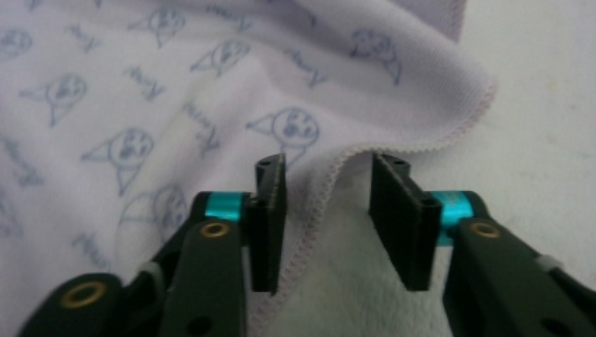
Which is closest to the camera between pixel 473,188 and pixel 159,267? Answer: Pixel 159,267 is in front.
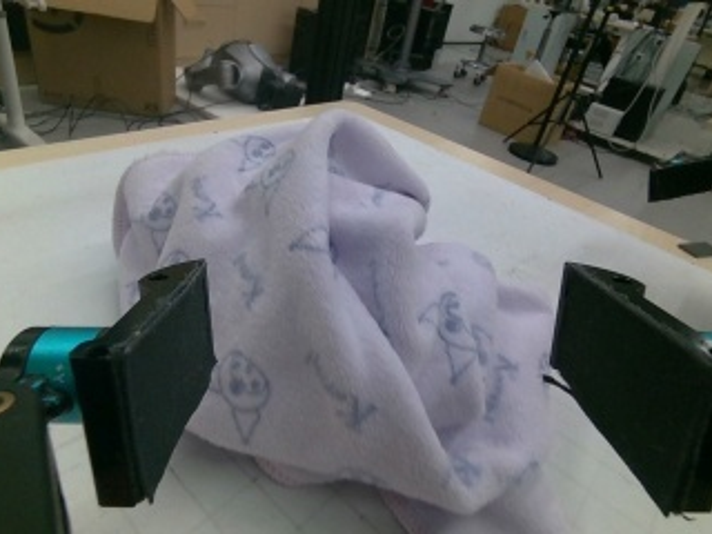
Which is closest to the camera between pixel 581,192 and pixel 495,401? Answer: Pixel 495,401 is in front.
